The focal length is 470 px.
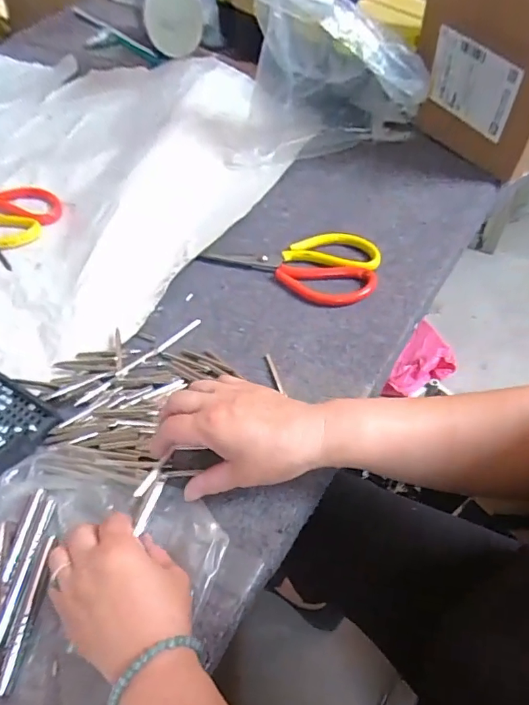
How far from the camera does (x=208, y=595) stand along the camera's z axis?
0.318 m

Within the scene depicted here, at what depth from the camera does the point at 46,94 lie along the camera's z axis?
2.921 ft

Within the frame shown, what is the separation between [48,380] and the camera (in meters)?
0.469

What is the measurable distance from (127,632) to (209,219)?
493mm

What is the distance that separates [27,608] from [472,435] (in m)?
0.348

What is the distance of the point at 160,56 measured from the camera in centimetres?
93.3

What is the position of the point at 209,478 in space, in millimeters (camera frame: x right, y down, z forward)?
(-41, 100, 343)

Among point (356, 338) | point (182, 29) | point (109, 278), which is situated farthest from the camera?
point (182, 29)

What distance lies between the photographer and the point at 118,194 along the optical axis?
624 mm

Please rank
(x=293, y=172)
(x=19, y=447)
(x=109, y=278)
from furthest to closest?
(x=293, y=172), (x=109, y=278), (x=19, y=447)

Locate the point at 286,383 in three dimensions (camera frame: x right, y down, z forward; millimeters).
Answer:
(22, 37, 453)

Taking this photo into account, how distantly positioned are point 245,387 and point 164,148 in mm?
409

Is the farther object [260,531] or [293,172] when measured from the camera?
[293,172]

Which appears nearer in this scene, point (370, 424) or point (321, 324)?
point (370, 424)

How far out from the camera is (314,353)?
47.3 cm

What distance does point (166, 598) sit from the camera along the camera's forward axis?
0.872 ft

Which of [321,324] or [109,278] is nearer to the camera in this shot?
[321,324]

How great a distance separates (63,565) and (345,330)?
1.090 feet

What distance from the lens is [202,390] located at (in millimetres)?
362

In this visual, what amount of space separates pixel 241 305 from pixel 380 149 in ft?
1.133

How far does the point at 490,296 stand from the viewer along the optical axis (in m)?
1.392

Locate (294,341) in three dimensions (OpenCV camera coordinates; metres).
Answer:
(0.032, -0.002, 0.485)

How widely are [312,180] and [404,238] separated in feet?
0.546
